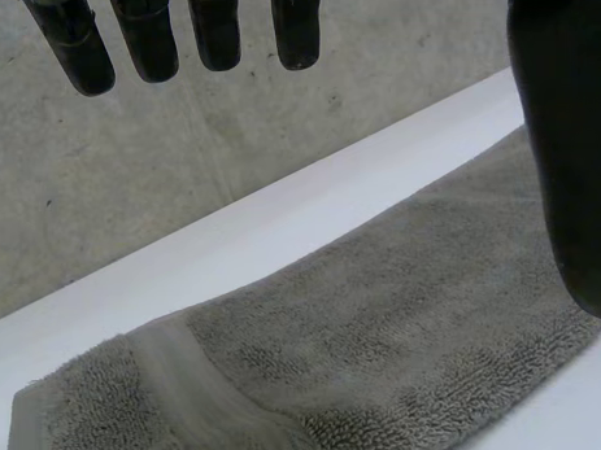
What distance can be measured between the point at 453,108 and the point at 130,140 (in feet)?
1.612

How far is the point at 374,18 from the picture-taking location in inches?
31.29

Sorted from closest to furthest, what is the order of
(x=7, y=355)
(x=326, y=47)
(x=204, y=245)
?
(x=7, y=355), (x=204, y=245), (x=326, y=47)

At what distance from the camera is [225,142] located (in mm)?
704

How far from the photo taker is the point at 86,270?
63.6cm

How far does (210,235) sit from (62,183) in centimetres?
18.6

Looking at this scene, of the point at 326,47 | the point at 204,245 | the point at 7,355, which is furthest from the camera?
the point at 326,47

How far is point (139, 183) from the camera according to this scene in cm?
65.5

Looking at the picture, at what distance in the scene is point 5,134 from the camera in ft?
1.896

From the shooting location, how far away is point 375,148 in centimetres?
74.0

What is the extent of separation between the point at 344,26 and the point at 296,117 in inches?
6.36

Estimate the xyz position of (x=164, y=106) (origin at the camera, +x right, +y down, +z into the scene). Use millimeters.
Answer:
(-175, -152, 658)

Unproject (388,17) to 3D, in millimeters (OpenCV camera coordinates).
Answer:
(141, -331, 808)

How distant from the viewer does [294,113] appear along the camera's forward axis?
749 millimetres

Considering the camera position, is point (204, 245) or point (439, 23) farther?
point (439, 23)

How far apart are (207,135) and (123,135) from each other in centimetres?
10.8

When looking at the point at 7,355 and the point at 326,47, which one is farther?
the point at 326,47

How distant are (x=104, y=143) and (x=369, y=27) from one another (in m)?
0.438

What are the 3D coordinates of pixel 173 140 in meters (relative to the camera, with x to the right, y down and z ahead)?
(-0.166, -0.110, 0.669)

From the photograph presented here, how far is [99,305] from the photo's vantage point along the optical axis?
536 mm

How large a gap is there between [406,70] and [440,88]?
81mm

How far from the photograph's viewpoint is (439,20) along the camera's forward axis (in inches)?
33.82
